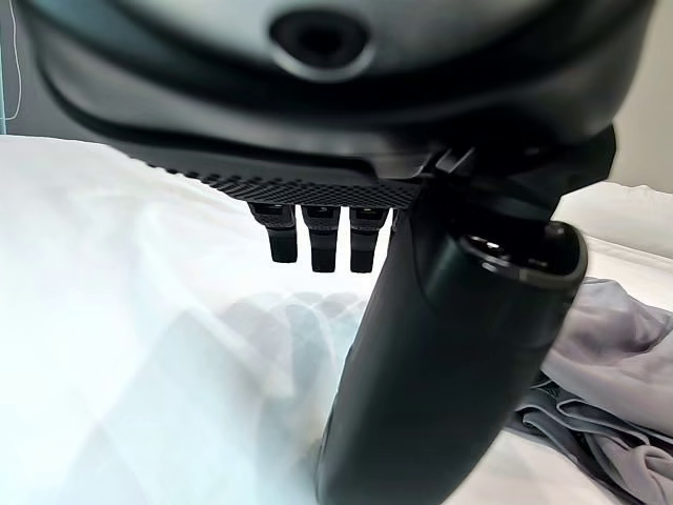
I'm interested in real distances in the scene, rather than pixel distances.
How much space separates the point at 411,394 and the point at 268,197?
58 mm

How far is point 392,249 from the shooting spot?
0.232ft

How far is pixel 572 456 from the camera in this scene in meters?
0.151

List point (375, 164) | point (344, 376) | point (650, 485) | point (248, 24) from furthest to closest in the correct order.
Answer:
1. point (650, 485)
2. point (344, 376)
3. point (375, 164)
4. point (248, 24)

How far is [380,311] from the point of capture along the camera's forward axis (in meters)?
0.072

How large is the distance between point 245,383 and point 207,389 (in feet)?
0.053

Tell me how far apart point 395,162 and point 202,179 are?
0.043 meters

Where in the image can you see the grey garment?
(616, 359)

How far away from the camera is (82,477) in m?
0.108

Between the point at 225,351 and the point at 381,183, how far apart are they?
12.9cm

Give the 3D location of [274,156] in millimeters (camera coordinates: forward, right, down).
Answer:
(60, -15, -21)

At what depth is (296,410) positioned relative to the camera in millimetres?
140

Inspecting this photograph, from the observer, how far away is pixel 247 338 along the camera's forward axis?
0.555 ft

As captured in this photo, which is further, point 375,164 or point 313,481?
point 313,481

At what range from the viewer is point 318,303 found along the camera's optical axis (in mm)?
202

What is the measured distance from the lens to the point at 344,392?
0.086 metres

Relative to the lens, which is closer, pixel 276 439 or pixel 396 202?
pixel 396 202

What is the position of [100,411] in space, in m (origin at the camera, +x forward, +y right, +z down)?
(0.127, -0.101, 0.059)
